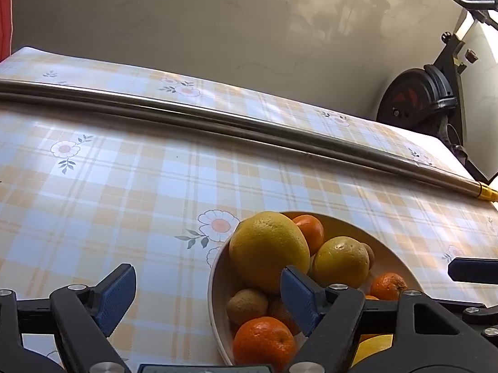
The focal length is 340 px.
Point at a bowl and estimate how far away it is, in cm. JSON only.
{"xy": [224, 282], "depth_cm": 22.8}
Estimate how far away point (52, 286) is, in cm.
21.8
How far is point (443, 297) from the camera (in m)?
0.285
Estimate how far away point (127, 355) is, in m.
0.194
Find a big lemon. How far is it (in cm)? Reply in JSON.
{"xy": [267, 243], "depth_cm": 22.0}
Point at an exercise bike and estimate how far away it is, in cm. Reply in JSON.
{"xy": [423, 100], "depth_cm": 116.0}
